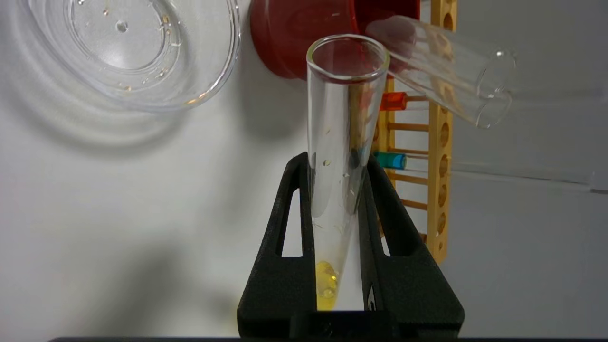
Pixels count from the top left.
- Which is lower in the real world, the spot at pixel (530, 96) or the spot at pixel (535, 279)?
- the spot at pixel (530, 96)
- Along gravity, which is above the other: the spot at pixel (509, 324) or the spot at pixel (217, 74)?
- the spot at pixel (509, 324)
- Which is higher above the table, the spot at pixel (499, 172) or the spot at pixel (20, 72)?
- the spot at pixel (499, 172)
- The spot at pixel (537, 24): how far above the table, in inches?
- roughly 4.9in
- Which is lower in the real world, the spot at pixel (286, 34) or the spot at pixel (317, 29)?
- the spot at pixel (286, 34)
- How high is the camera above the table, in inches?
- roughly 7.2in
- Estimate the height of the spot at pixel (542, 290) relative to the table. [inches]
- roughly 6.5in
